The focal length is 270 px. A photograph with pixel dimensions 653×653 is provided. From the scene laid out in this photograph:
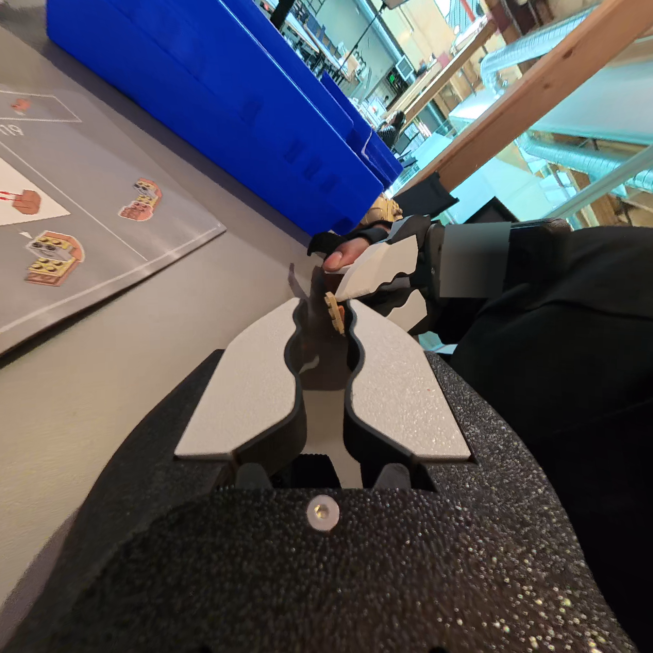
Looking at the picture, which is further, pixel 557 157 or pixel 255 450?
pixel 557 157

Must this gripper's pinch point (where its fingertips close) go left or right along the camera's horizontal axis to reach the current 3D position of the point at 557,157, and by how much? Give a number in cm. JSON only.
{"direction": "right", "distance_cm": 341.4}

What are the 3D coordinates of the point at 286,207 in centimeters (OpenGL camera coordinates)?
(-4.5, 13.5, -31.0)

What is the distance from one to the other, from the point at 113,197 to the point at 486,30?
6.671m

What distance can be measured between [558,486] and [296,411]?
0.248 m

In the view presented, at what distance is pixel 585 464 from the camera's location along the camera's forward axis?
0.666ft

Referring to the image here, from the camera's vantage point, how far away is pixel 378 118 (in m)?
4.964

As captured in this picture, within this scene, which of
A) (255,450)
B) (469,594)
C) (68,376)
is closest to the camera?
(469,594)

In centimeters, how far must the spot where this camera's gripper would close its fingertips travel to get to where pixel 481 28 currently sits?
674.0

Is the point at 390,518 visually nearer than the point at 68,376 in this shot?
Yes

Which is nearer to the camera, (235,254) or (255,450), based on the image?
(255,450)

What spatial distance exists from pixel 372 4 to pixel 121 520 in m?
7.068

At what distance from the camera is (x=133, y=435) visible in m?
0.065

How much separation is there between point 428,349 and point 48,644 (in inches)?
17.59

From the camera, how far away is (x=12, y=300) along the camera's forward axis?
0.103 meters

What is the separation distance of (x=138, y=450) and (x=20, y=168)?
0.169m

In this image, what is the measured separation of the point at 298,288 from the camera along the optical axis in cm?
26.4

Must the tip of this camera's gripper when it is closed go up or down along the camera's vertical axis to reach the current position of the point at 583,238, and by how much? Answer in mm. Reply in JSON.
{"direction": "up", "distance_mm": 90}

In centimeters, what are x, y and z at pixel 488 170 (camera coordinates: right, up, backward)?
(243.0, 233.3, -409.9)

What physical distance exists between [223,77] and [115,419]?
0.844 ft

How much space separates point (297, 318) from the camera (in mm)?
111

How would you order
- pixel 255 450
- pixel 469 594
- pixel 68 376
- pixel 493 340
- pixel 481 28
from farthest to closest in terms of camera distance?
pixel 481 28 → pixel 493 340 → pixel 68 376 → pixel 255 450 → pixel 469 594

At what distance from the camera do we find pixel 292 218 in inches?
12.72

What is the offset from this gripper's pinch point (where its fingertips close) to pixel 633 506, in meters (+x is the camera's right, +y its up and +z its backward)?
(0.201, -0.129, -0.036)

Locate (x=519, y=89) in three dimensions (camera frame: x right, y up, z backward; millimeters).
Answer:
(897, 1102, -1273)

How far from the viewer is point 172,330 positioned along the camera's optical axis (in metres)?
0.152

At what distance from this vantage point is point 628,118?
8.569 ft
